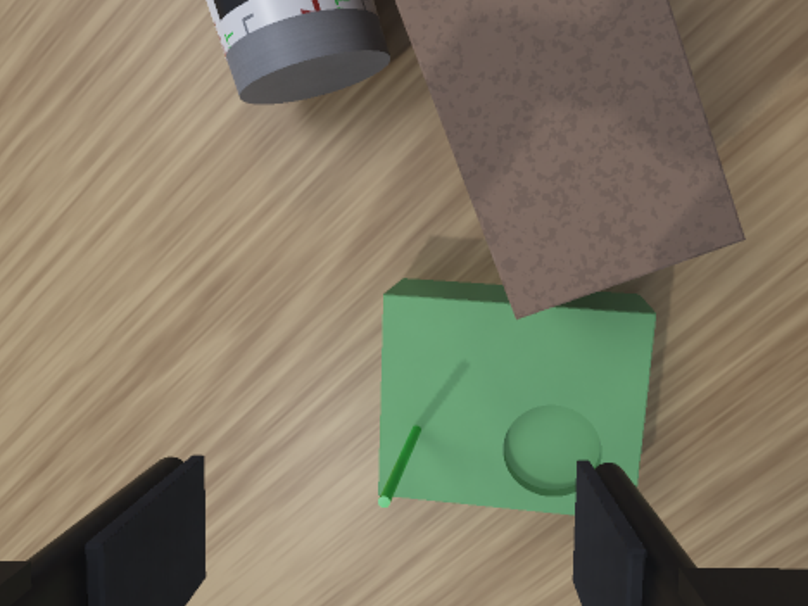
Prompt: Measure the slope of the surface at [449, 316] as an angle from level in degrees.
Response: 0

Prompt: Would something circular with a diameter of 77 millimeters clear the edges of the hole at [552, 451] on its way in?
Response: No

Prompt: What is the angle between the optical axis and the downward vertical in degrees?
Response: 17

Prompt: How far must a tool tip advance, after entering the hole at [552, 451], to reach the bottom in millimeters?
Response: 6

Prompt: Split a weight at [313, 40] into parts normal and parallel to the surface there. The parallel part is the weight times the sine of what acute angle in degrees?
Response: 22

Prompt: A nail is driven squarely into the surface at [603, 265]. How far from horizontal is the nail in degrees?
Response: 90

